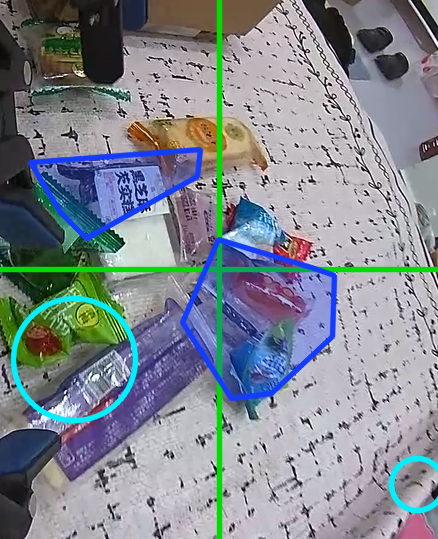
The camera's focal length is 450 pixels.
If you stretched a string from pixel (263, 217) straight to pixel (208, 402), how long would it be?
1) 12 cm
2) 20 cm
1

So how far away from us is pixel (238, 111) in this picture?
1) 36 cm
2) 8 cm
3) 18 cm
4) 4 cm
1

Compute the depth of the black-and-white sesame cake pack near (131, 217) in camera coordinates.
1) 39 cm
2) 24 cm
2

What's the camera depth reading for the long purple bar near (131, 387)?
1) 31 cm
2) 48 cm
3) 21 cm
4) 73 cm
3

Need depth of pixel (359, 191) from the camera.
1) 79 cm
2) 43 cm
2

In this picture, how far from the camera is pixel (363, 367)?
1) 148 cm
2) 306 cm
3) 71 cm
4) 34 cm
4

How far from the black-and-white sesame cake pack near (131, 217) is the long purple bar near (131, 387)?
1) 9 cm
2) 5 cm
1

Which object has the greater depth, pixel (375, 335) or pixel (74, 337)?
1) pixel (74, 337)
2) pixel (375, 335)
2

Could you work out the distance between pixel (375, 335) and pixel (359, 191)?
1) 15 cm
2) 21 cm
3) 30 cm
1

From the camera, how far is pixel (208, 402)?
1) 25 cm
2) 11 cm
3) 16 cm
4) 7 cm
1

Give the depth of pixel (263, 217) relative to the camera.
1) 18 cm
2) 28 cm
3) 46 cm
2

